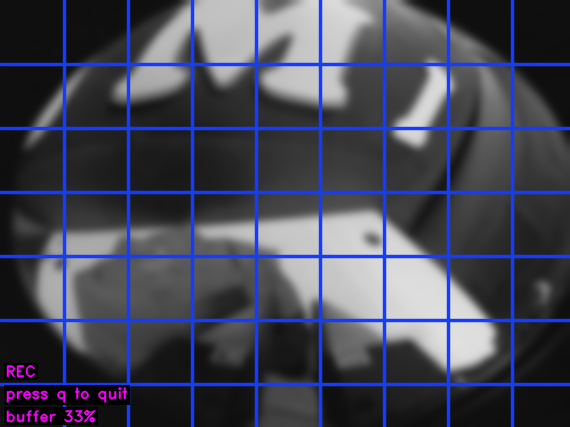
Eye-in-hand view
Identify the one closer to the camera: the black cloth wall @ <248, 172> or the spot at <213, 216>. black cloth wall @ <248, 172>
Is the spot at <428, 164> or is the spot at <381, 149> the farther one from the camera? spot at <428, 164>
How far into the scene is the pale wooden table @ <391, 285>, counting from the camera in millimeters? 325
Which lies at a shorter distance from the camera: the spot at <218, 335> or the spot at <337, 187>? spot at <218, 335>
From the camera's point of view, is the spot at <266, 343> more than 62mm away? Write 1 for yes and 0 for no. 1
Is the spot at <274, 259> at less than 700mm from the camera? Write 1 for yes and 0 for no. 1
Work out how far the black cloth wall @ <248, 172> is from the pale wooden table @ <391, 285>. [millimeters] 381
